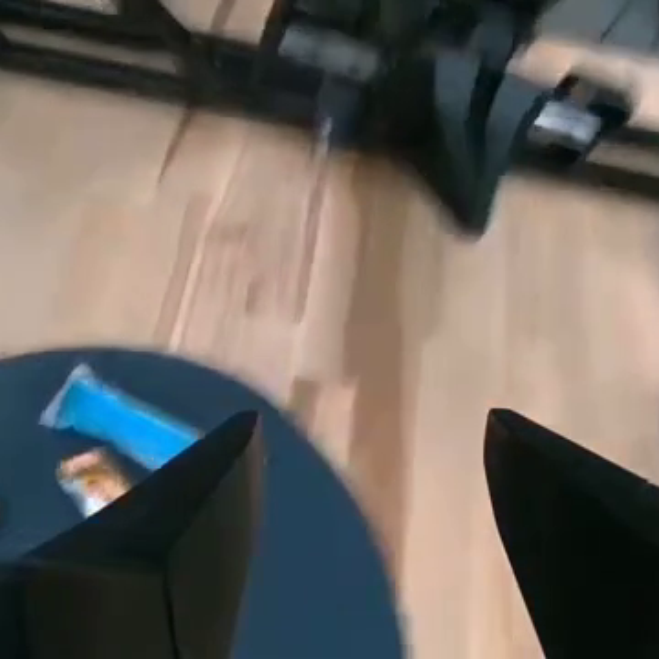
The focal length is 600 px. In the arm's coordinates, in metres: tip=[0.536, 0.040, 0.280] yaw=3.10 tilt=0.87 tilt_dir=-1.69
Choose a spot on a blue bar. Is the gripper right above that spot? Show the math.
Blue bar: pixel (129, 421)
Going straight down, the gripper lands at: (286, 588)
Offset right in the picture ≈ -0.102 m
Offset up in the picture ≈ 0.092 m
Picture right, in the arm's axes = (cos(yaw), sin(yaw)) = (cos(3.10), sin(3.10)) = (-0.999, 0.042)
Picture up, in the arm's axes = (-sin(yaw), cos(yaw)) = (-0.042, -0.999)
Move = offset right · picture right + offset up · picture up = -0.102 · (-0.999, 0.042) + 0.092 · (-0.042, -0.999) = (0.098, -0.096) m
New position = tip + move = (0.536, 0.040) + (0.098, -0.096) = (0.634, -0.056) m
Length of the move = √(0.098² + (-0.096)²) = 0.137 m
Lined up (within 0.02 m)? 0.137 ≥ 0.02, so no
